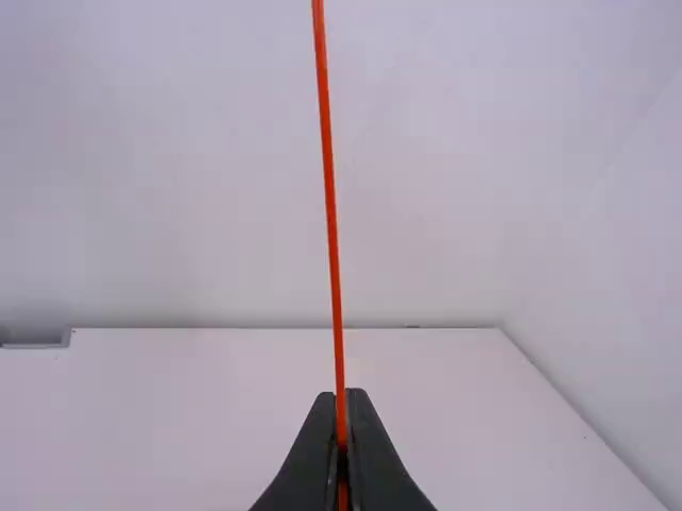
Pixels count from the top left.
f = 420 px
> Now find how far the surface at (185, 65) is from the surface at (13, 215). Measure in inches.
Looks like 9.0 in.
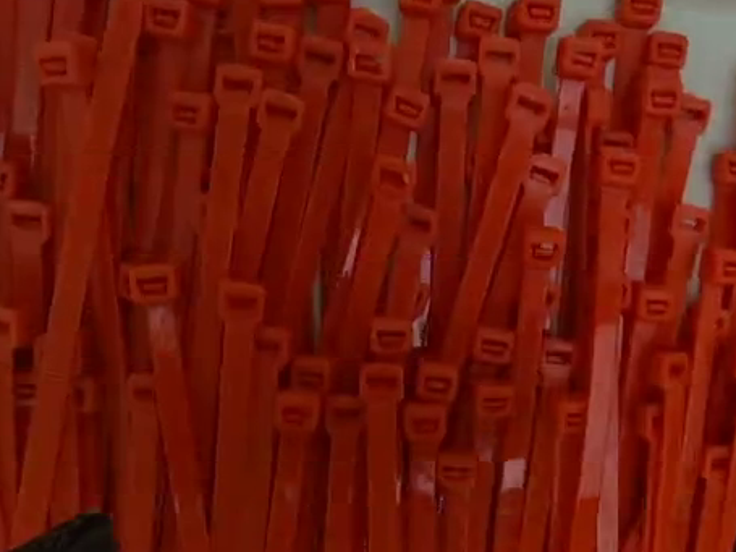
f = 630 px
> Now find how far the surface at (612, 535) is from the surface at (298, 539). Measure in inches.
Looks like 2.9 in.
